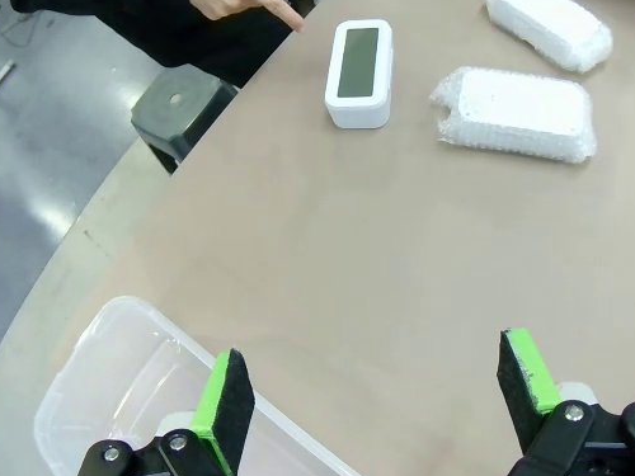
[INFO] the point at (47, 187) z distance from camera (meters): 1.9
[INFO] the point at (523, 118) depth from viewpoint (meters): 0.4
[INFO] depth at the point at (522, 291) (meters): 0.4
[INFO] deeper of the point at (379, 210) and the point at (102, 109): point at (102, 109)
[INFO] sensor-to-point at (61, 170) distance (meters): 1.9
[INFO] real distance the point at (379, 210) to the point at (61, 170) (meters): 1.9
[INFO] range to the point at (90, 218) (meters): 1.7
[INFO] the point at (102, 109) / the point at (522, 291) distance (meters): 2.1
